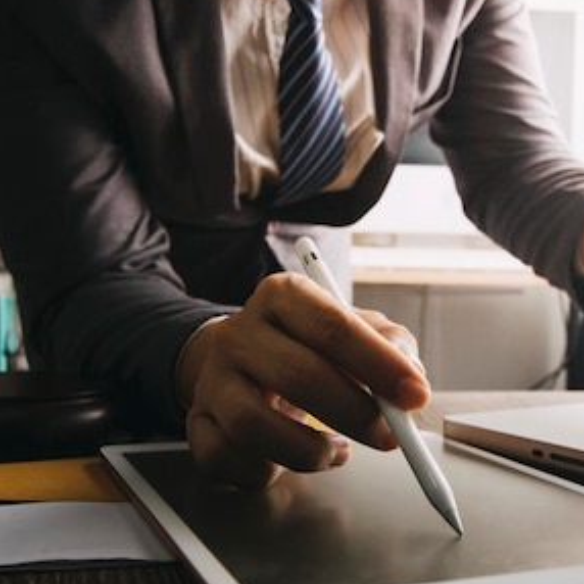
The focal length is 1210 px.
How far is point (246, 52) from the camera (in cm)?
95.7
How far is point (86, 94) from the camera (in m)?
0.882
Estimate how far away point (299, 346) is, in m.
0.521
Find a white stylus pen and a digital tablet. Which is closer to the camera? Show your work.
White stylus pen: pixel (388, 409), depth ≈ 49.8 cm
Digital tablet: pixel (409, 550), depth ≈ 43.6 cm
Compare the depths: 43.6 < 49.8
Answer: digital tablet
